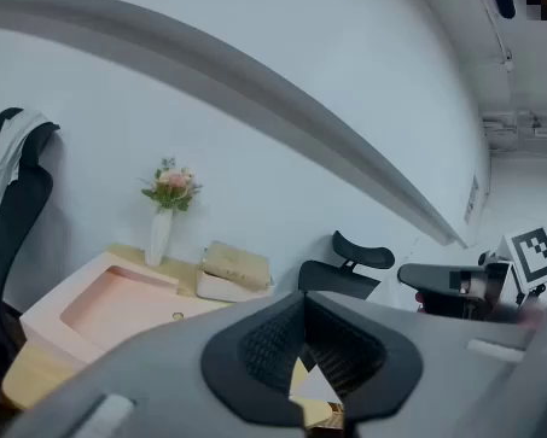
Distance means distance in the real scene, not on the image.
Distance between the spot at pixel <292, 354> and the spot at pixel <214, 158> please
695 mm
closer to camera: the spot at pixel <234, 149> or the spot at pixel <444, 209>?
The spot at pixel <234, 149>
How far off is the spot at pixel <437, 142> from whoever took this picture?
910 mm
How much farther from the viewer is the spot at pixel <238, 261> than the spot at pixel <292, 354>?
536 mm
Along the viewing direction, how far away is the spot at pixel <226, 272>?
568 mm
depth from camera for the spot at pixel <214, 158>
671 mm
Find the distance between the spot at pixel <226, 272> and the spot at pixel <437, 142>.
1522 mm
